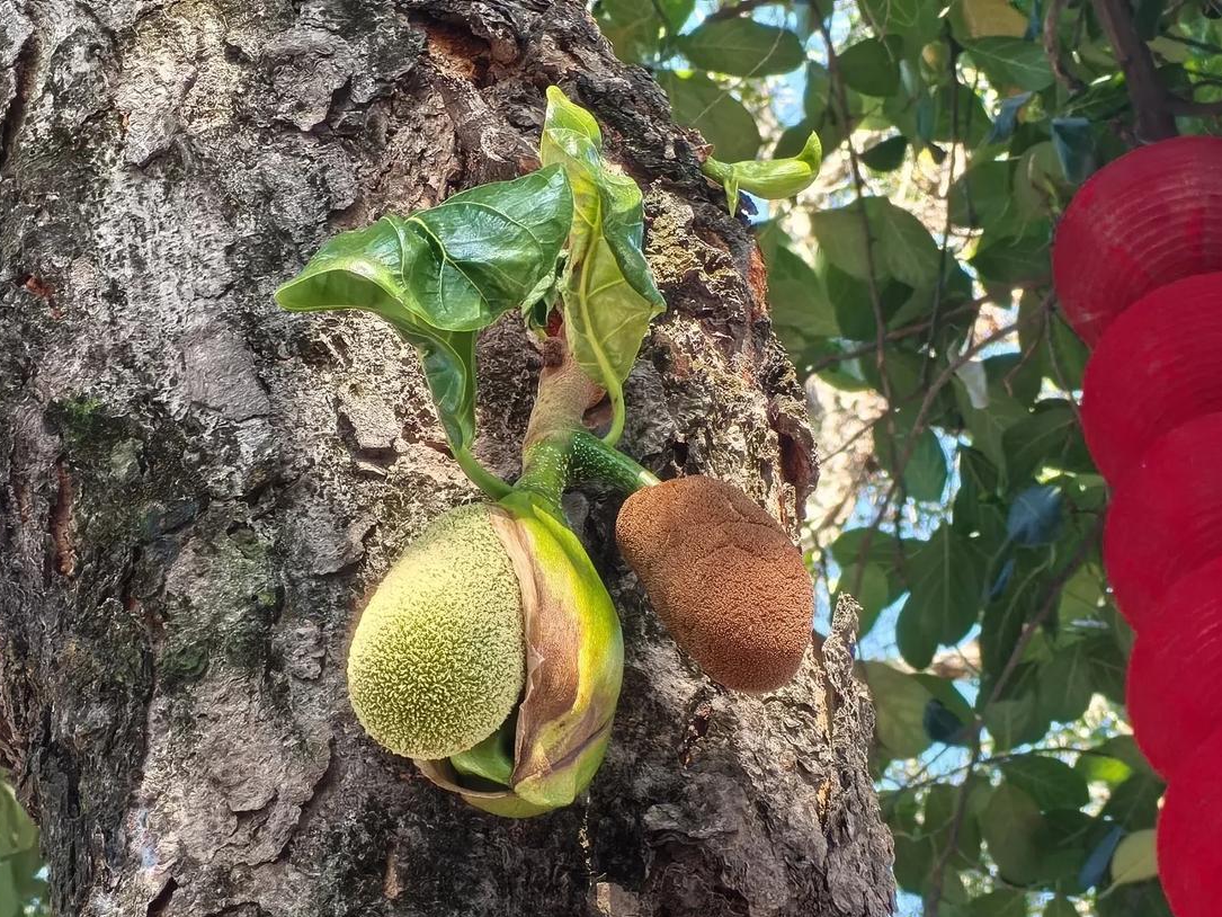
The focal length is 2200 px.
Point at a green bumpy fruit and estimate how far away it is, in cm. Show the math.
Position in the image: (442, 642)
Edge pixels: (409, 757), (479, 504)
Span in the image = √((479 − 409)² + (757 − 504)²) = 263 px
Actual span ≈ 6.0 cm
Depth = focal length × actual span / span in the image = 2200 × 6.0 / 263 = 50.2 cm
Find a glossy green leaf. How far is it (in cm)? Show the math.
Position in the image: (601, 254)
Edge pixels: (555, 87), (618, 436)
Span in the image = √((618 − 555)² + (436 − 87)²) = 355 px
Actual span ≈ 9.3 cm
Depth = focal length × actual span / span in the image = 2200 × 9.3 / 355 = 57.6 cm
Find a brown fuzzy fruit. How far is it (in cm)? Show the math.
Position in the image: (721, 578)
Edge pixels: (652, 487), (793, 675)
Span in the image = √((793 − 652)² + (675 − 487)²) = 235 px
Actual span ≈ 5.7 cm
Depth = focal length × actual span / span in the image = 2200 × 5.7 / 235 = 53.4 cm
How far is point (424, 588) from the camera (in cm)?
50.9
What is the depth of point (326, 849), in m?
0.54
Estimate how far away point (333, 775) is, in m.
0.55
